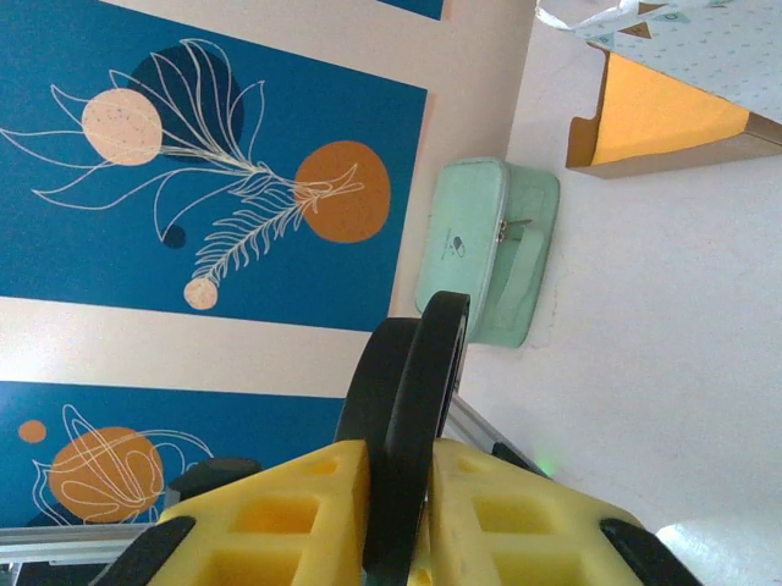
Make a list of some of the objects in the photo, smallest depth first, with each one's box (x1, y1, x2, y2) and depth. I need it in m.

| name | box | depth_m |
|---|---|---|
| light blue patterned box | [538, 0, 782, 122] | 0.243 |
| orange cardboard box | [567, 52, 782, 178] | 0.485 |
| mint green zipper case | [417, 159, 560, 348] | 0.614 |
| blue botanical wall art | [0, 0, 426, 331] | 0.682 |
| blue botanical wall art | [0, 382, 342, 529] | 0.723 |

